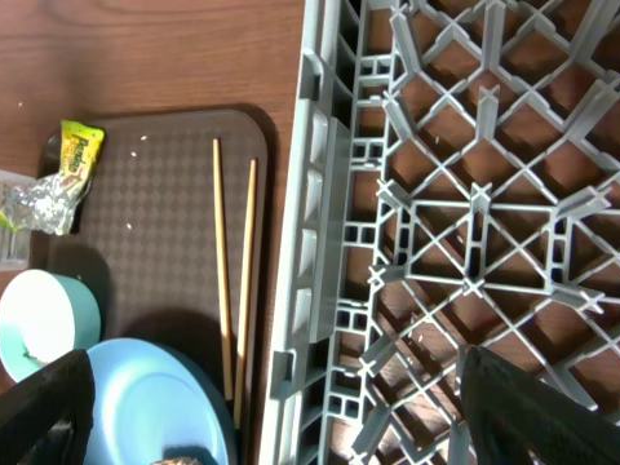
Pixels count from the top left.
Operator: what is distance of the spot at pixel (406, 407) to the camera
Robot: 31.8 centimetres
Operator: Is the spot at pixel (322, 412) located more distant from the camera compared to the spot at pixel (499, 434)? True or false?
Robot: true
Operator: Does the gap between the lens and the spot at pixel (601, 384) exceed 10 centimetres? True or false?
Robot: true
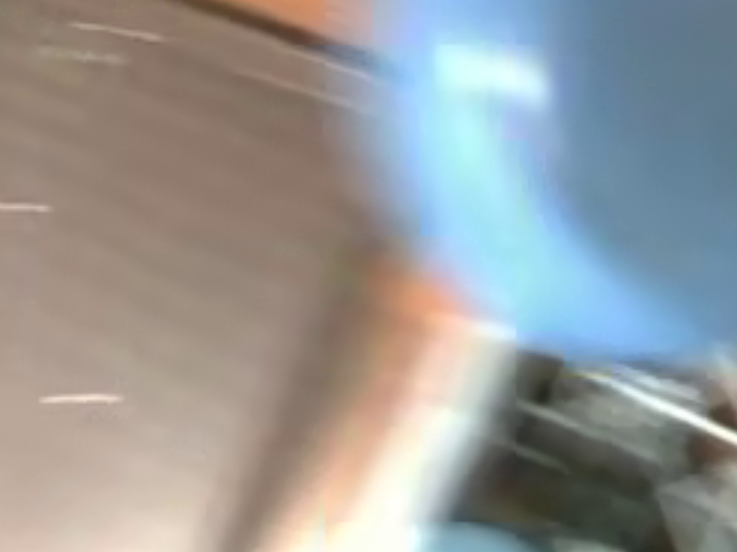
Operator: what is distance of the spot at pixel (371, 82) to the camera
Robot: 41.2 centimetres
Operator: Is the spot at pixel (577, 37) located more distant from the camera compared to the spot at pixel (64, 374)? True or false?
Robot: false
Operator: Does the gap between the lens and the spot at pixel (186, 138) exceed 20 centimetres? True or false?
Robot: true
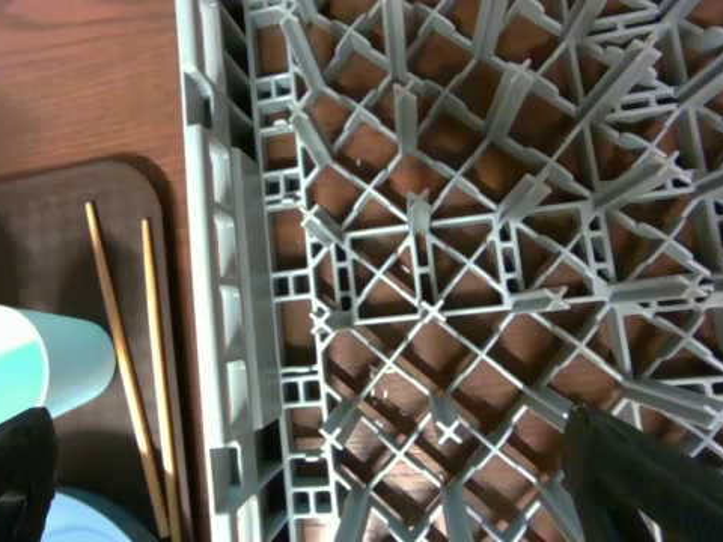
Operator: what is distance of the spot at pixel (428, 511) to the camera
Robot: 29.4 centimetres
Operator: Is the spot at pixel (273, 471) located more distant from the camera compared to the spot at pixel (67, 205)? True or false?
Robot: false
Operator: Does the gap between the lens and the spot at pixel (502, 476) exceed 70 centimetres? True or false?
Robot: false
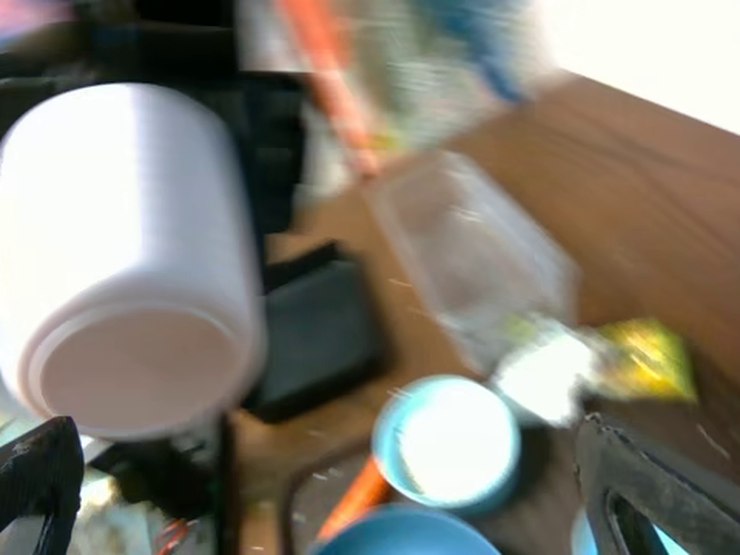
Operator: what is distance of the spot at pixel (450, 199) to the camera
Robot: 74.6 centimetres
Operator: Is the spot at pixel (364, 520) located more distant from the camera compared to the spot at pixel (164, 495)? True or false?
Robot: false
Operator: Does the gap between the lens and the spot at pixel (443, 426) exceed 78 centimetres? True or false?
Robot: false
